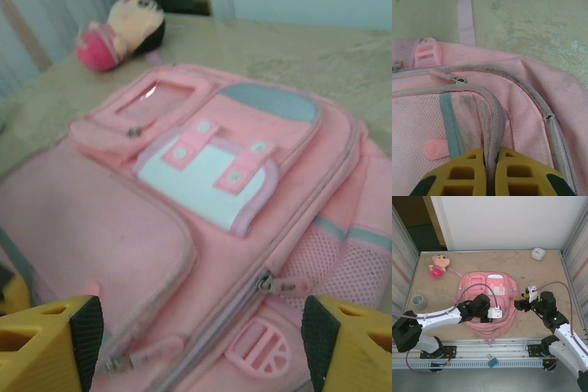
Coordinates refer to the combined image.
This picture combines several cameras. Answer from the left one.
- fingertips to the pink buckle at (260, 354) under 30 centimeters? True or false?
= True.
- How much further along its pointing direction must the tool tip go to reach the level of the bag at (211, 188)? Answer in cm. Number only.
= 15.3
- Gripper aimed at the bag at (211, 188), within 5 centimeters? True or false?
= True.
